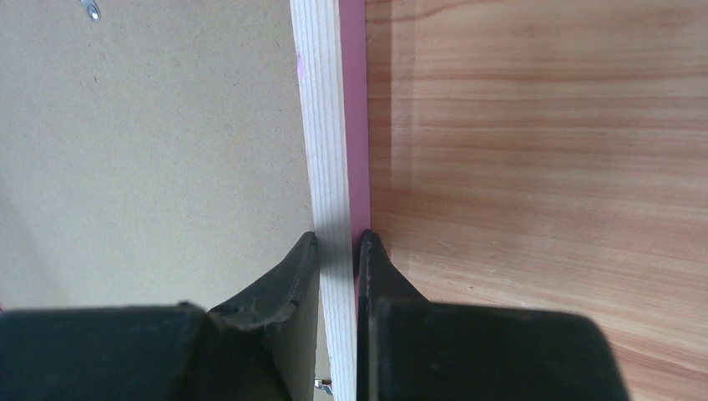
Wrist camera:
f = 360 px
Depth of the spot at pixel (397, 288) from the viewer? 8.6 centimetres
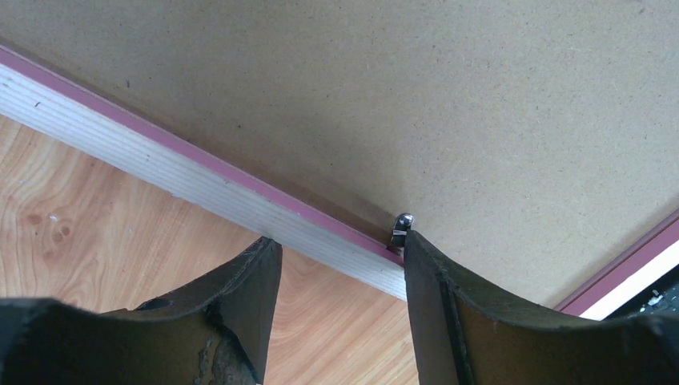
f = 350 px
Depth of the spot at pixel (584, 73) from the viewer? 13.2 centimetres
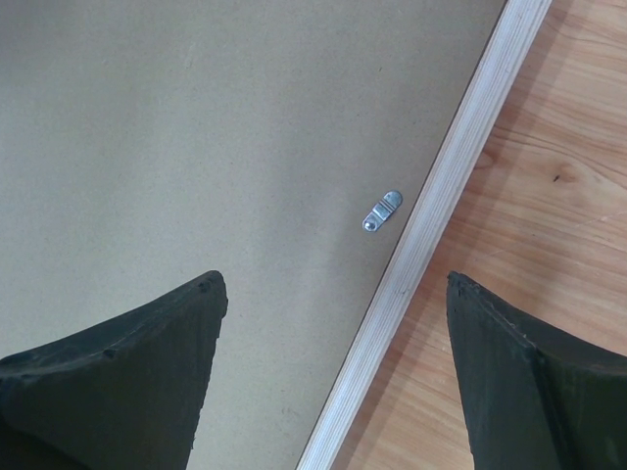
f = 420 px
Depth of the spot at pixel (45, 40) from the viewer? 26.3 centimetres
